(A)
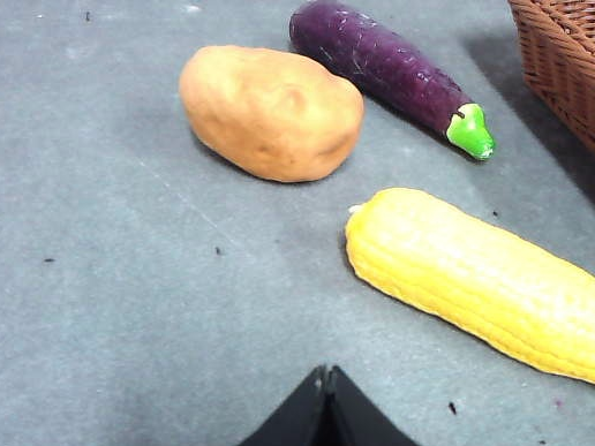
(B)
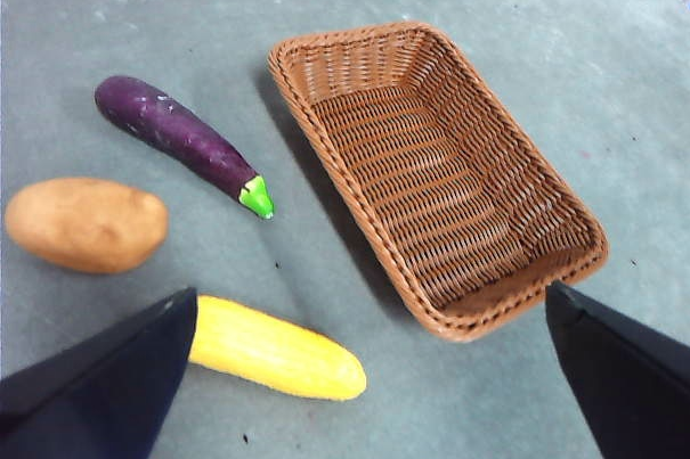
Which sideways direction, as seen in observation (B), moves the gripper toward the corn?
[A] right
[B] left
B

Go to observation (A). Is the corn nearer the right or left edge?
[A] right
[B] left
A

